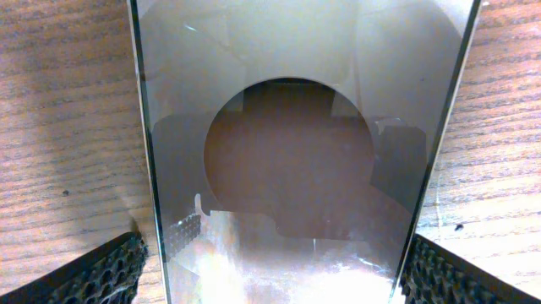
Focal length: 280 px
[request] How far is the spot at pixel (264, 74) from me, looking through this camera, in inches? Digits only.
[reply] 3.0
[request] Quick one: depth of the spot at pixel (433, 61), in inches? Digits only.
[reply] 2.9
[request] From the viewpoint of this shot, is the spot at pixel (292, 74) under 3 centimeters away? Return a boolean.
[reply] False
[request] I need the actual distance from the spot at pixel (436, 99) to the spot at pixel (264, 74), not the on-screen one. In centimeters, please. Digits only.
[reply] 4.9
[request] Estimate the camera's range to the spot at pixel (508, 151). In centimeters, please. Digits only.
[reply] 8.3
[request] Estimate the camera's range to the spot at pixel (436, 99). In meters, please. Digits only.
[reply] 0.077
